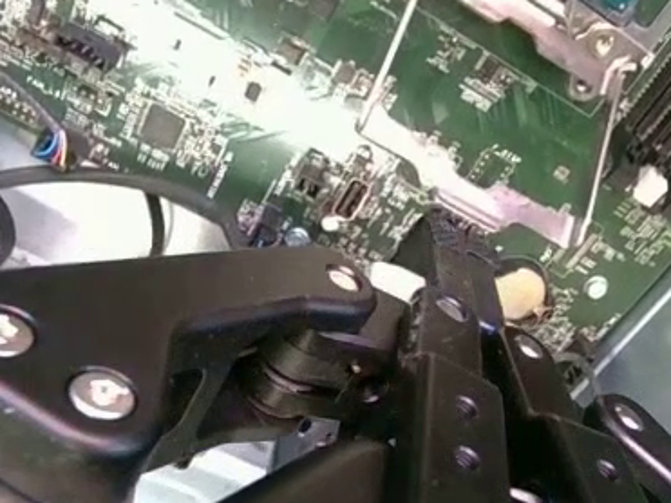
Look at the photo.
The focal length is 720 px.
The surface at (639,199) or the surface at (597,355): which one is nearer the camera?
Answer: The surface at (639,199)
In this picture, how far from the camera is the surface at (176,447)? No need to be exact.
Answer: 96 mm
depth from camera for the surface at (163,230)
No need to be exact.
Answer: 245 mm
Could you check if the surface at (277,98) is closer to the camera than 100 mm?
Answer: No
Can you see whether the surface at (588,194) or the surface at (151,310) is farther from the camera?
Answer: The surface at (588,194)
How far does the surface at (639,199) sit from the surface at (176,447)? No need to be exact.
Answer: 156 mm
